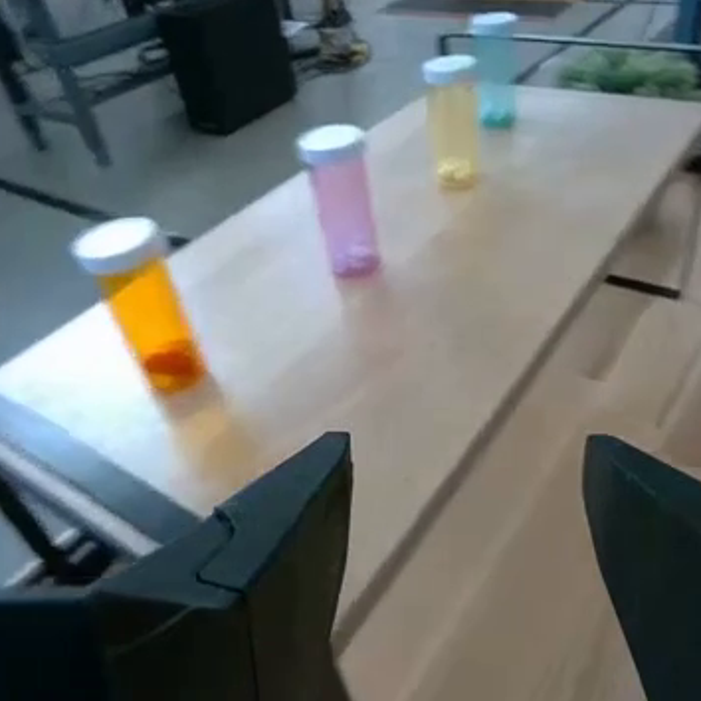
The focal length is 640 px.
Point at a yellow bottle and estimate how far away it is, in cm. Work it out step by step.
Pixel: (446, 70)
Endpoints: (448, 56), (455, 186)
Span in pixels = √((455 − 448)² + (186 − 56)²) = 130 px
Actual span ≈ 6.6 cm
Depth = focal length × actual span ÷ span in pixels = 640 × 6.6 ÷ 130 = 32.5 cm
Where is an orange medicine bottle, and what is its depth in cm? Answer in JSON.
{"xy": [121, 248], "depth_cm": 20.3}
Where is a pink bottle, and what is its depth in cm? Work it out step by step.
Pixel: (331, 143)
Endpoints: (328, 125), (348, 276)
Span in pixels = √((348 − 328)² + (276 − 125)²) = 152 px
Actual span ≈ 6.4 cm
Depth = focal length × actual span ÷ span in pixels = 640 × 6.4 ÷ 152 = 26.9 cm
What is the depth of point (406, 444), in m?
0.21
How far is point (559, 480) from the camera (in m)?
0.37
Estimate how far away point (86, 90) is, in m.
3.08
